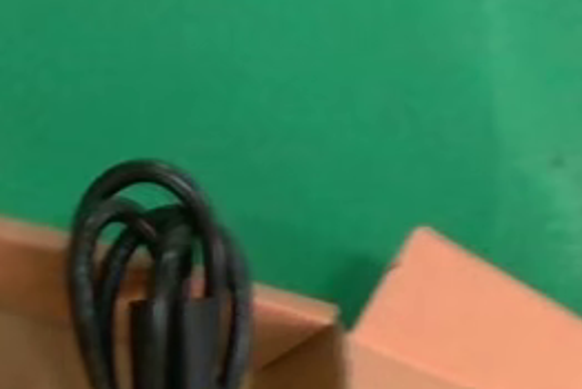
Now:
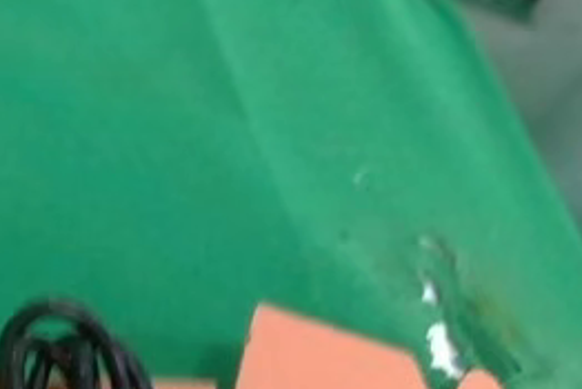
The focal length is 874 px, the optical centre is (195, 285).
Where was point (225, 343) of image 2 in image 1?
[372, 258]
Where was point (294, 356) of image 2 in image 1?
[445, 298]
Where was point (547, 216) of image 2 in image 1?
out of view
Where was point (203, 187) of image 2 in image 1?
[401, 67]
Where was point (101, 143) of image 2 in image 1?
out of view
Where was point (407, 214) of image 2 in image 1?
out of view
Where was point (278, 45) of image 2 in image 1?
out of view
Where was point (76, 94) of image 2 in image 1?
out of view
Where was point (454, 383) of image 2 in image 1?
out of view
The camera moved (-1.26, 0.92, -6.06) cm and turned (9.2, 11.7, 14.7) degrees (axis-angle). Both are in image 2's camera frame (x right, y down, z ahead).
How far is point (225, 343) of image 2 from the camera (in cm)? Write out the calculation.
Same point in image 1: (372, 258)
Lens distortion: small
Corrected for the turn = (372, 258) rotated by (-9.2, -11.7, -14.7) degrees = (199, 376)
Disparity in y = 376 - 343 = 33 px
Pixels from centre = 376 - 285 = 91 px
Depth = (focal length · move down - pixels from centre · move ahead) / disparity = (874 · 0.92 - 91 · (-6.06)) / 33 = (804.08 - (-551.46)) / 33 = 1355.54 / 33 = 41.1 cm
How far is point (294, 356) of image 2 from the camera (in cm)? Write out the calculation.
Same point in image 1: (445, 298)
Lens distortion: small
Corrected for the turn = (445, 298) rotated by (-9.2, -11.7, -14.7) degrees = (276, 396)
Disparity in y = 396 - 356 = 40 px
Pixels from centre = 396 - 285 = 111 px
Depth = (focal length · move down - pixels from centre · move ahead) / disparity = (874 · 0.92 - 111 · (-6.06)) / 40 = (804.08 - (-672.66)) / 40 = 1476.74 / 40 = 36.9 cm
